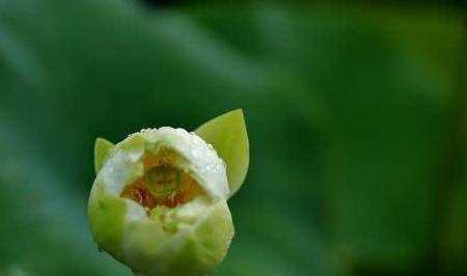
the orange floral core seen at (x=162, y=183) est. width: 1.4 inches
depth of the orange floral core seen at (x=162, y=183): 33.9 inches
